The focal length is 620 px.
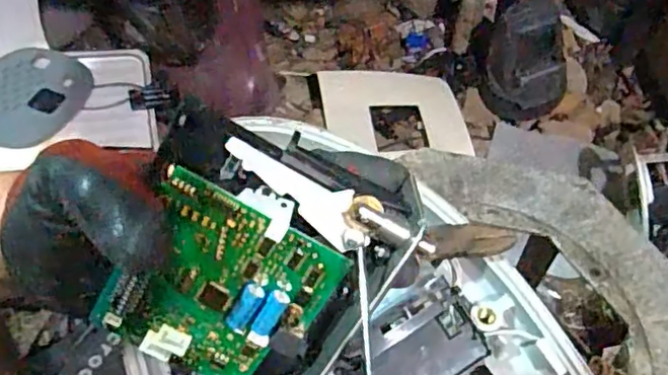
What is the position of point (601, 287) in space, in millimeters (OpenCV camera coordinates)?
(240, 89, 532)

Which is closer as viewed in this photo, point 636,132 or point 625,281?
point 625,281

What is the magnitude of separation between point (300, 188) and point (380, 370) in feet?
0.892

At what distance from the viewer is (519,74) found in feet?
3.439

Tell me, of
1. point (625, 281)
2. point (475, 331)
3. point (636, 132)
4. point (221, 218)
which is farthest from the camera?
point (636, 132)

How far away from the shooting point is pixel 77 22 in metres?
1.043

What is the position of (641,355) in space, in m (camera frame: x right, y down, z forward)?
(0.255, 0.139, 0.490)

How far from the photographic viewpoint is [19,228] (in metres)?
0.254

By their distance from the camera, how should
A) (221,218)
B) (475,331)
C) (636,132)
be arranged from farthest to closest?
(636,132) → (475,331) → (221,218)

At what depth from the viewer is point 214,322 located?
25.1 centimetres

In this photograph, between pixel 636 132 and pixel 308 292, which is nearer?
pixel 308 292

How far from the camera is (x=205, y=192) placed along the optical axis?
23.0 centimetres

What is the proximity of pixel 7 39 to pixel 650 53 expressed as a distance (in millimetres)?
1125

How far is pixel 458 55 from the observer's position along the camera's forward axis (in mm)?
1150

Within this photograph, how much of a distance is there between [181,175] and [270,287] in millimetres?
54

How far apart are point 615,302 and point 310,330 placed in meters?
0.374

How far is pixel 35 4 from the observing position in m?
0.988

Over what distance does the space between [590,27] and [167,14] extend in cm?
81.9

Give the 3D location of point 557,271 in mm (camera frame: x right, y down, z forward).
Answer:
(351, 131, 938)

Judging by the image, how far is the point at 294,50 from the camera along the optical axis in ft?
4.151

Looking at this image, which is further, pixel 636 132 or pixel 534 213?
pixel 636 132

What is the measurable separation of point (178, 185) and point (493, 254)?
0.308m

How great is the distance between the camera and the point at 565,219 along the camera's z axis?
56.4cm
